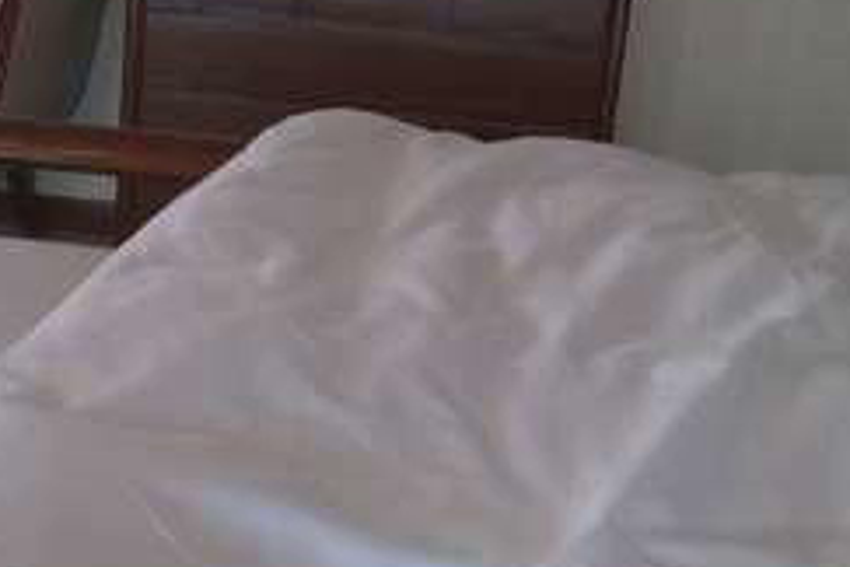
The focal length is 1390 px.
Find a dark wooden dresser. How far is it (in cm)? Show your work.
Position in the image: (264, 19)
Opposite edges: (130, 21), (623, 44)
Apparent size = √((623 - 130)² + (44 - 21)²) = 494 px
Physical size ≈ 112.6 cm
Depth = focal length · physical size / apparent size = 1390 · 112.6 / 494 = 316.8 cm
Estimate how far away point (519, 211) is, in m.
1.221
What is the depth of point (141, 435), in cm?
57.3
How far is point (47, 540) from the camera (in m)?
0.450
